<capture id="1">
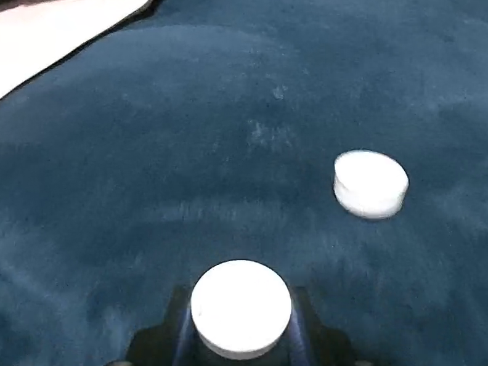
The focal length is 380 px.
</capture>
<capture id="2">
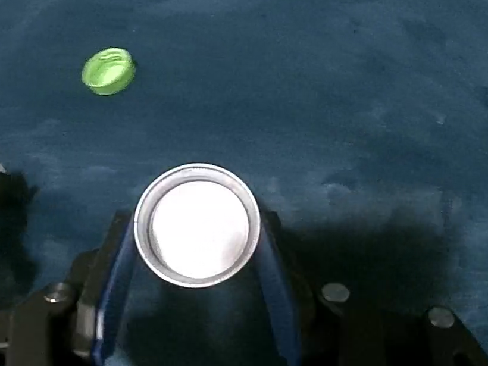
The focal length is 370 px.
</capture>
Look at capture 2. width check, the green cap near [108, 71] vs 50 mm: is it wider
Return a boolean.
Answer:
false
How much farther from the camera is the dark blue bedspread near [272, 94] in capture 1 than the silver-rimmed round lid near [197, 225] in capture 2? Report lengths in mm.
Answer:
95
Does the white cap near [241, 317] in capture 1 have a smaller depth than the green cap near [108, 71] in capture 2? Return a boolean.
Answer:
true
